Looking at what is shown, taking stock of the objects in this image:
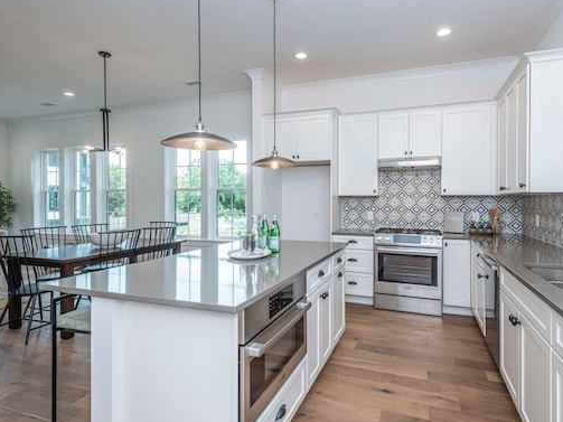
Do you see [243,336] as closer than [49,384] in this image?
Yes

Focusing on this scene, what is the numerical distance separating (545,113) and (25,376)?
4378 mm

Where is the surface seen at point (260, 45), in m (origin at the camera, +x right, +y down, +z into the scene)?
(-0.22, -1.79, 3.55)

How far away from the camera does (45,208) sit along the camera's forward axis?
6923mm

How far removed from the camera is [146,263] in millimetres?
2119

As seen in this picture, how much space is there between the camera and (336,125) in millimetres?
4215

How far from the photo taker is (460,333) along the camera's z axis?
3131 mm

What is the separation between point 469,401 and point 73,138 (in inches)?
288

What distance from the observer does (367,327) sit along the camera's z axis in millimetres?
3314

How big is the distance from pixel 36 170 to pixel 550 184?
328 inches

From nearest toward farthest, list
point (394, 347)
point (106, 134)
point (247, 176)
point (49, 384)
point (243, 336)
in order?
point (243, 336), point (49, 384), point (394, 347), point (106, 134), point (247, 176)

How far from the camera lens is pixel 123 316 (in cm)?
150

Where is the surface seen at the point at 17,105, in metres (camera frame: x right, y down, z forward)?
(-4.60, -1.84, 6.03)

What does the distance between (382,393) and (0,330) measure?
369cm

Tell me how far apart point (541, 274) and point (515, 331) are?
0.38 metres

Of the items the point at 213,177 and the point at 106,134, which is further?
the point at 213,177

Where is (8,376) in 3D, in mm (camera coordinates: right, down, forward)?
(-2012, 1226, 2561)

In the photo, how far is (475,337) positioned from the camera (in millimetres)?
3021

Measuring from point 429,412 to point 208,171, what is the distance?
14.5 feet

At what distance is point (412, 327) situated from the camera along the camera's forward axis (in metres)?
3.30

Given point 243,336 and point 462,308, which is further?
point 462,308

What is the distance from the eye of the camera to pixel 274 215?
15.2 ft

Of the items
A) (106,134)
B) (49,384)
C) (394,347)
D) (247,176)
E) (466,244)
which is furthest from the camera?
(247,176)
